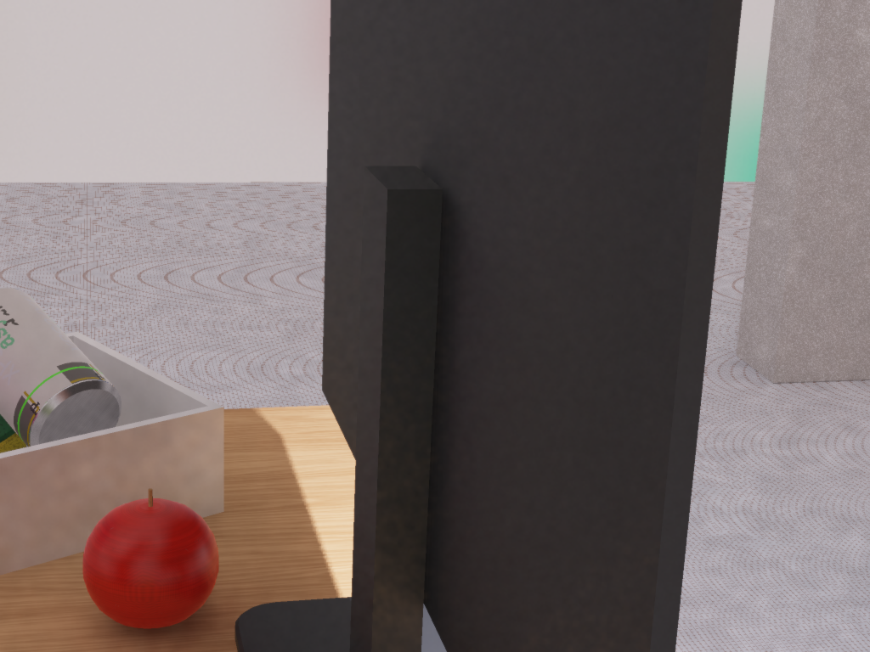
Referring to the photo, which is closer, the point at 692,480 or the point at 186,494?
the point at 692,480

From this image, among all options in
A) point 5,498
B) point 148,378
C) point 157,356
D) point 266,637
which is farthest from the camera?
point 157,356

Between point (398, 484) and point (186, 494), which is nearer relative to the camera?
point (398, 484)

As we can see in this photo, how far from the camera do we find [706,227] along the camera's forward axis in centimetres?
38.6

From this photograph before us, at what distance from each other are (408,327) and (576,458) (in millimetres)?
193

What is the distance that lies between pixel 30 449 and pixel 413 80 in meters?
0.345

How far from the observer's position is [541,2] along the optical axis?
504 mm

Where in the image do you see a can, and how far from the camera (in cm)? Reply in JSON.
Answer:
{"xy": [48, 377], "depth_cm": 92.0}

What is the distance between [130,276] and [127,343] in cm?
62.2

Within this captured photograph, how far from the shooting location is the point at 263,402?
313.7 centimetres

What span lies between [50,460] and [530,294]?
0.451 metres

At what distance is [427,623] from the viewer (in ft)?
2.687

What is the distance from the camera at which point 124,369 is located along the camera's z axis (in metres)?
1.034

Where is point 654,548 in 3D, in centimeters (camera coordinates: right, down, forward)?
(6.3, 6.4, 41.6)

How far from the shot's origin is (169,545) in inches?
31.12

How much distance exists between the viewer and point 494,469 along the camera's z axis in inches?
22.82

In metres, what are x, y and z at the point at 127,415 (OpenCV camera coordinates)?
(-0.221, 0.064, 1.041)

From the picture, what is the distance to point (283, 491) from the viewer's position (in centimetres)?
101.3
